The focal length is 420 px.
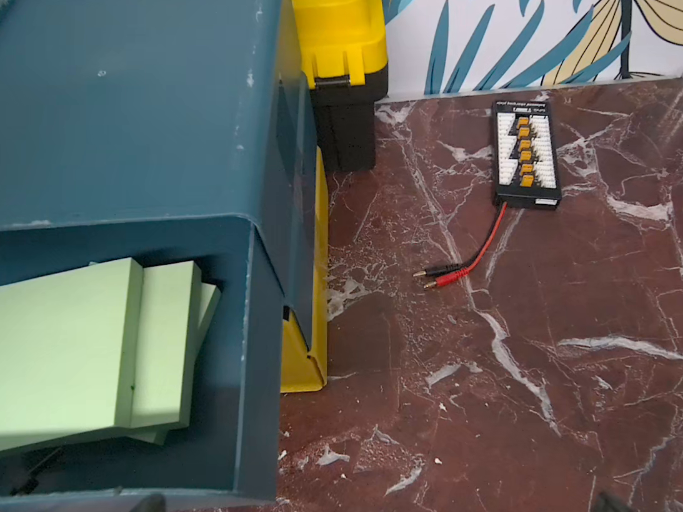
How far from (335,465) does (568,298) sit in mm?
254

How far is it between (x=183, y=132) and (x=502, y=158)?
13.94 inches

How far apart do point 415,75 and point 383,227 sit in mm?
232

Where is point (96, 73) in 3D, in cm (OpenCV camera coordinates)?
(-13.4, -9.3, 24.8)

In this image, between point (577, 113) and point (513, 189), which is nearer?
point (513, 189)

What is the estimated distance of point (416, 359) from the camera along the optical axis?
14.52 inches

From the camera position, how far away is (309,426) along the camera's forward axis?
0.351 meters

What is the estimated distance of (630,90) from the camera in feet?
1.694

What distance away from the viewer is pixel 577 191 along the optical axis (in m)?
0.444

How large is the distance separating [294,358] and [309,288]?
0.155 feet

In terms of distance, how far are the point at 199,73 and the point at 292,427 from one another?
25.5 centimetres

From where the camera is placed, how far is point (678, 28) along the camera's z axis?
505mm

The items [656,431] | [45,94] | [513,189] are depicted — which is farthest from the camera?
[513,189]

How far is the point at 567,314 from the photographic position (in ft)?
1.223

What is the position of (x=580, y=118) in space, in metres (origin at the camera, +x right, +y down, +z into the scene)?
(0.294, -0.157, 0.500)

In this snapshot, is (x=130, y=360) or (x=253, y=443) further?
(x=130, y=360)

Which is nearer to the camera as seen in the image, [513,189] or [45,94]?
[45,94]

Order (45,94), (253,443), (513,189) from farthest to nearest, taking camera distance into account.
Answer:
(513,189) → (45,94) → (253,443)

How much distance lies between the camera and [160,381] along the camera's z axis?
199 mm

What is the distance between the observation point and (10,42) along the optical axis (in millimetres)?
271

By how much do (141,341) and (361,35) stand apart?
278mm

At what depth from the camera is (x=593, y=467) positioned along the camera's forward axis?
12.04 inches

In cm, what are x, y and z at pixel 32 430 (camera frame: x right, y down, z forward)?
(-13.0, 6.9, 18.7)
